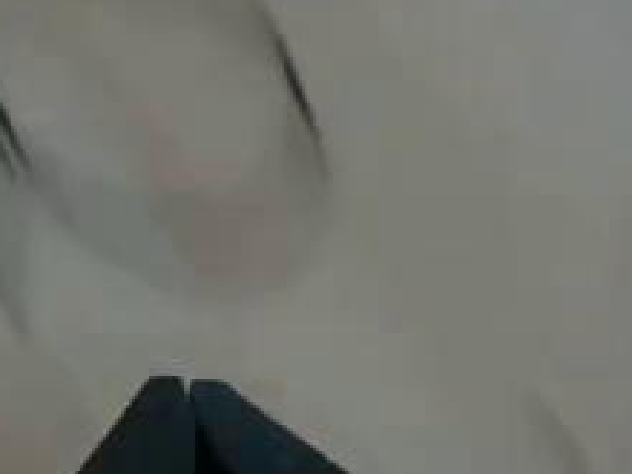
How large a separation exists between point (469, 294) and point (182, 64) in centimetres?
8.4

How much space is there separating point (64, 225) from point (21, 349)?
0.029 m

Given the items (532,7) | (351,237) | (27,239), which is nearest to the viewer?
(27,239)

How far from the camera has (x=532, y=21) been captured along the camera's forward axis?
9.48 inches

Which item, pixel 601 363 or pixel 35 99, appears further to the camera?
pixel 601 363

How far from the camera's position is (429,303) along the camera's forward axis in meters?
0.223

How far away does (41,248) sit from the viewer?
197 millimetres

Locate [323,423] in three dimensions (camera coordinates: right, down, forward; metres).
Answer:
(0.001, 0.042, 0.211)

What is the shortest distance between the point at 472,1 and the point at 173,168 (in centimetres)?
8.4

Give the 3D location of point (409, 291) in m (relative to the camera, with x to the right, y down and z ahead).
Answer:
(0.020, 0.013, 0.222)

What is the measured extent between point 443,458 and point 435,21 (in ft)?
0.334

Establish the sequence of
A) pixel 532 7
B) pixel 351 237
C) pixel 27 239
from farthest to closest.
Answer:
pixel 532 7 > pixel 351 237 > pixel 27 239

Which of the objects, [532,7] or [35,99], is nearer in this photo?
[35,99]

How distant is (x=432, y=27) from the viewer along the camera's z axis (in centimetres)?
23.3

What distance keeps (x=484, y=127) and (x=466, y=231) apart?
0.025 m

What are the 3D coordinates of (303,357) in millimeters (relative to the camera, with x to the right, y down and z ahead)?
(-4, 27, 212)

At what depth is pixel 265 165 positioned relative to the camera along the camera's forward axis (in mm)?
215

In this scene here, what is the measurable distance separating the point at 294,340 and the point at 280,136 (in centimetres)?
4.7

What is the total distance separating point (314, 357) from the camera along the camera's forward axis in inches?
8.38

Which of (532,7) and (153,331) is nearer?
(153,331)

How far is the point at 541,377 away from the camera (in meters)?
0.229

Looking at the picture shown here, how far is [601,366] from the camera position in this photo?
0.234 m

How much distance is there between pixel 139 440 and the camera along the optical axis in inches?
3.28
